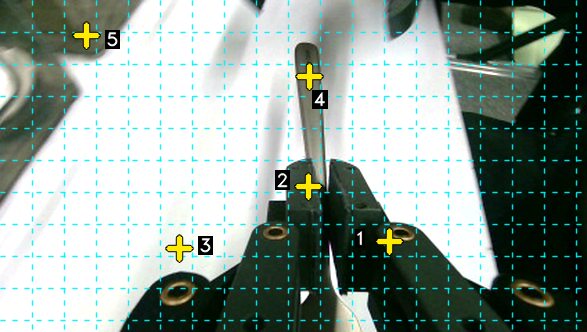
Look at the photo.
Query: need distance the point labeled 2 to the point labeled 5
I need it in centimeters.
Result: ~21 cm
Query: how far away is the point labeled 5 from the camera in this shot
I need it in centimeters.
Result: ~21 cm
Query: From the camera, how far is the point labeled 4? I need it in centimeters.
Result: ~14 cm
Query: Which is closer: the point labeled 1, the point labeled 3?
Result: the point labeled 1
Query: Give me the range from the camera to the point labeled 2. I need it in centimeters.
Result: ~9 cm
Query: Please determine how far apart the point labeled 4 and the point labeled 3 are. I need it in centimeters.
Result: ~11 cm
